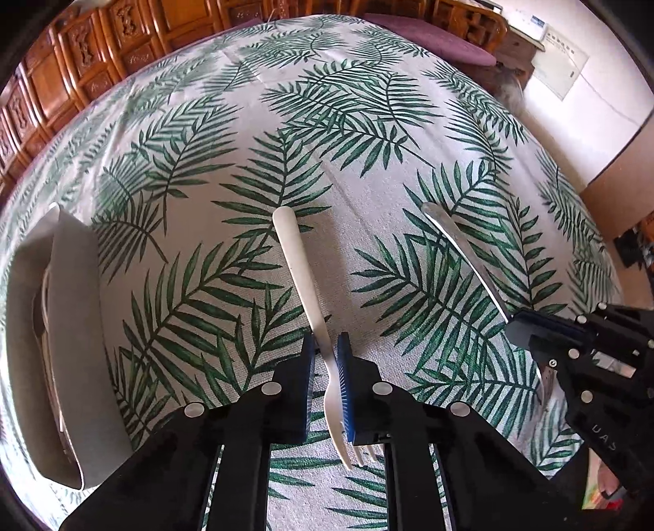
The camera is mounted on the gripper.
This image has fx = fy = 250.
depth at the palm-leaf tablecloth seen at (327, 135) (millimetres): 178
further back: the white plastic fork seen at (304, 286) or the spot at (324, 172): spot at (324, 172)
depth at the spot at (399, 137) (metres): 0.18
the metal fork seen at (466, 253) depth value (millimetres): 147
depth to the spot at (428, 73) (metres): 0.23
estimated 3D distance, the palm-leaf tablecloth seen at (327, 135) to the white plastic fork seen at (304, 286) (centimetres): 13
